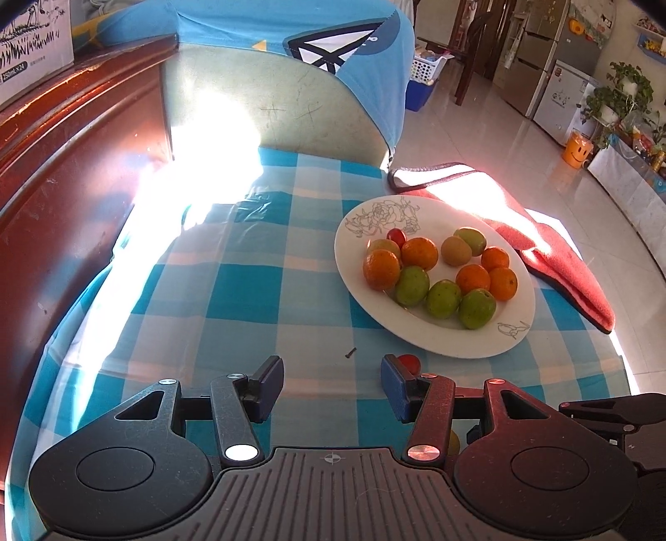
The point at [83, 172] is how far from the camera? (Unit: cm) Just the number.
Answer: 19.3
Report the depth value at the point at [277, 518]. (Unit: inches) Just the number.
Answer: 1.6
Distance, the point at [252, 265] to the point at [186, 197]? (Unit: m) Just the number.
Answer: 0.138
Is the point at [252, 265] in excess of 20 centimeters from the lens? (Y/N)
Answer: Y
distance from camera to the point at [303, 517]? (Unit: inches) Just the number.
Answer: 1.6
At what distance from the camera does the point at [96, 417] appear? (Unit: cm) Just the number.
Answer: 16.1
